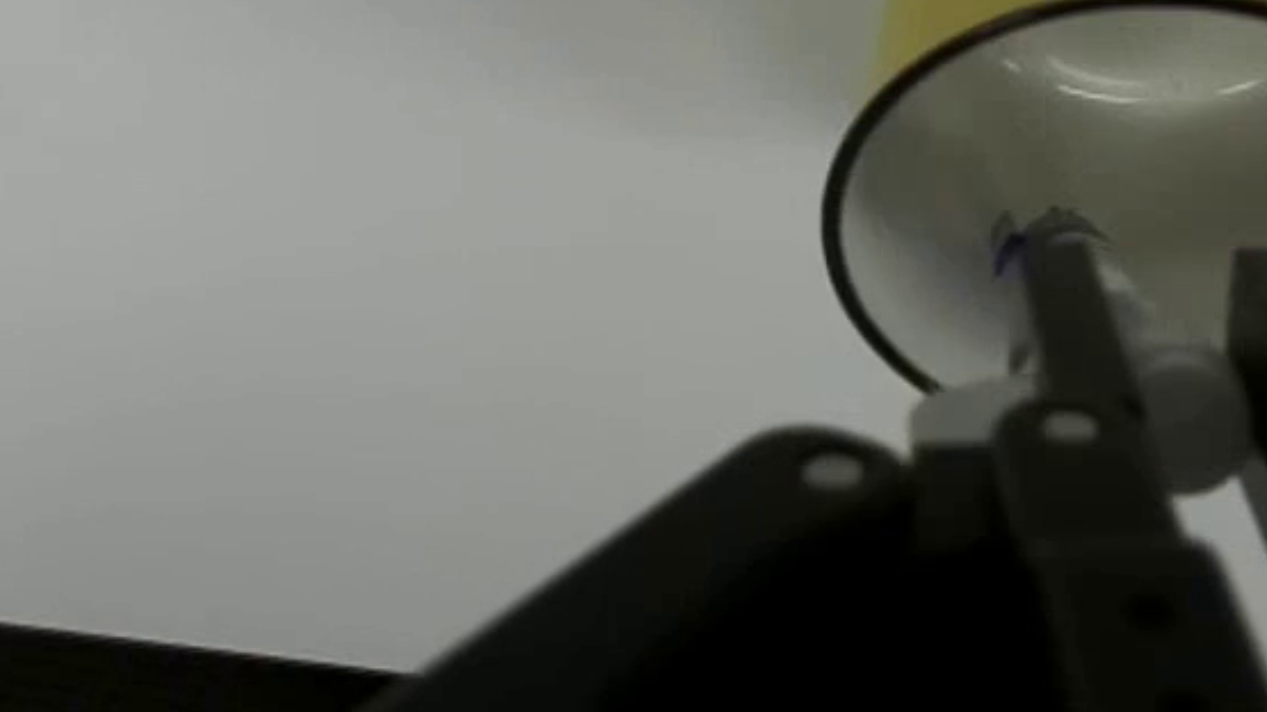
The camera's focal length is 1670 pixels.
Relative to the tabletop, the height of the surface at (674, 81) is 0 mm.
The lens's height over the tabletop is 249 mm.
